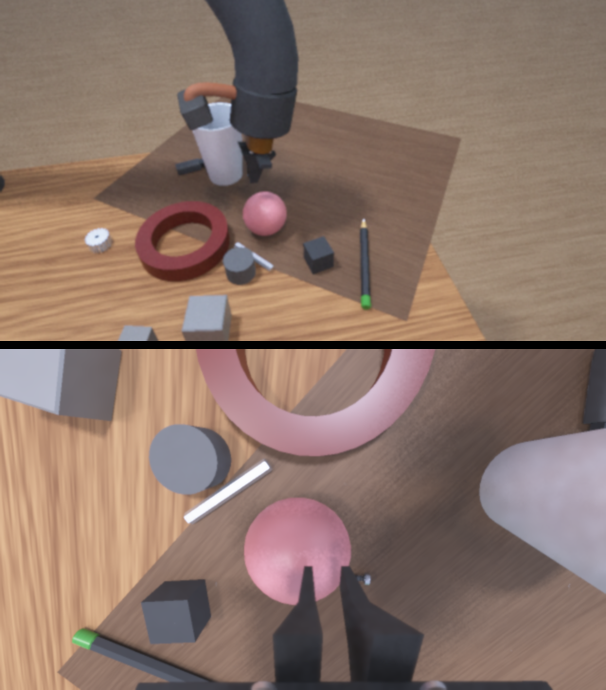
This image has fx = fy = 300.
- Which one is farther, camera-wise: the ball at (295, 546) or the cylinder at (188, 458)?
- The cylinder.
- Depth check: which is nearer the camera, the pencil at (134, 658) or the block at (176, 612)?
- The block.
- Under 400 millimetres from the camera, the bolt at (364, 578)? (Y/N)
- Y.
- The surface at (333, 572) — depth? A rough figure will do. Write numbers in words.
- One hundred forty-one millimetres.
